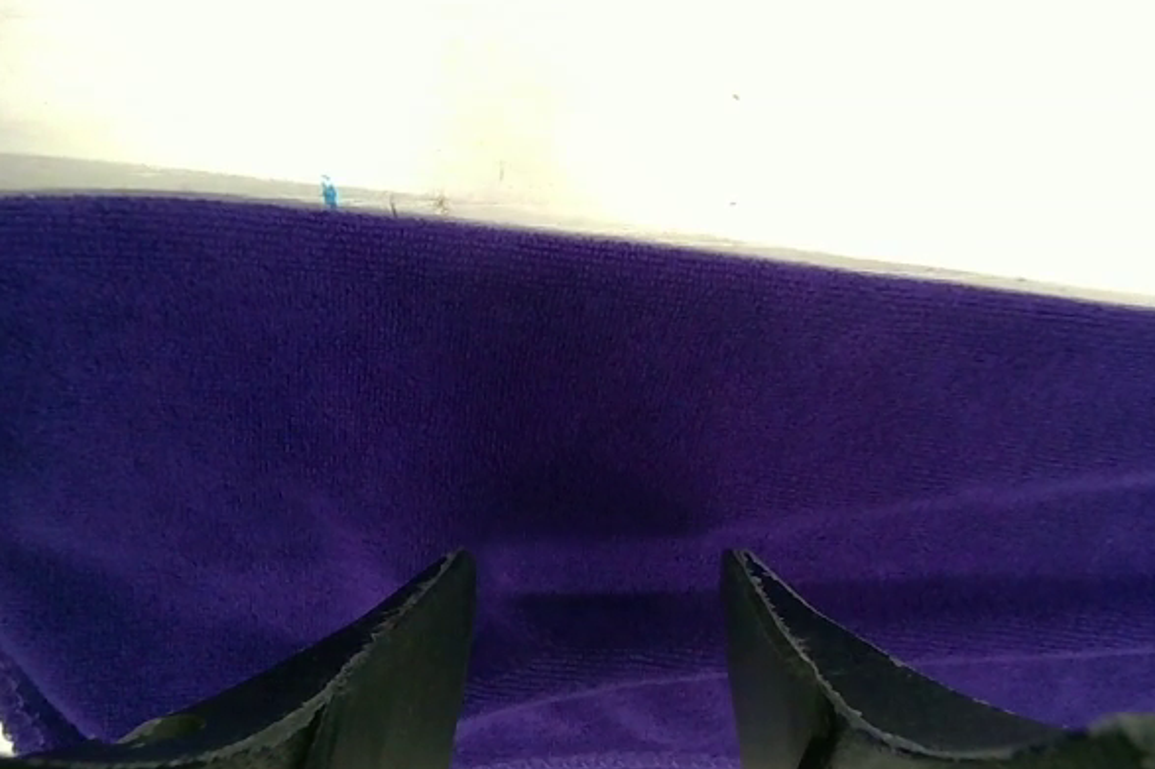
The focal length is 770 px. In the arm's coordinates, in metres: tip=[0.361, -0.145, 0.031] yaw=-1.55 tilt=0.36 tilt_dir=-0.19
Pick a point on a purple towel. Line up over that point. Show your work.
Purple towel: at (268, 408)
Where the gripper would land: (597, 525)
Offset right in the image ≈ -0.058 m
Offset up in the image ≈ 0.031 m
Image right, in the arm's axes = (cos(yaw), sin(yaw)) = (cos(-1.55), sin(-1.55)) = (0.021, -1.000)
Image up, in the arm's axes = (-sin(yaw), cos(yaw)) = (1.000, 0.021)
Move = offset right × image right + offset up × image up = -0.058 × (0.021, -1.000) + 0.031 × (1.000, 0.021) = (0.030, 0.059) m
New position = tip + move = (0.361, -0.145) + (0.030, 0.059) = (0.391, -0.086) m
Length of the move = √(0.030² + 0.059²) = 0.066 m
Lined up before the move (within 0.02 m)? 0.066 ≥ 0.02, so no
